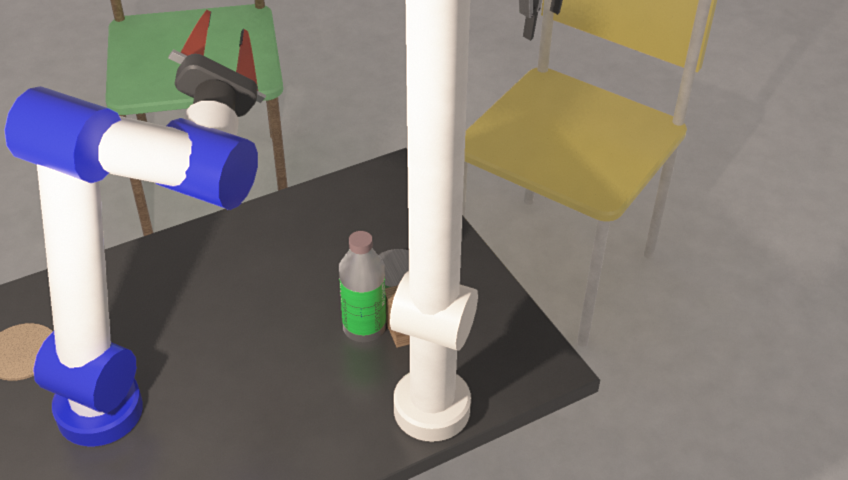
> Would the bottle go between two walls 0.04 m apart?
no
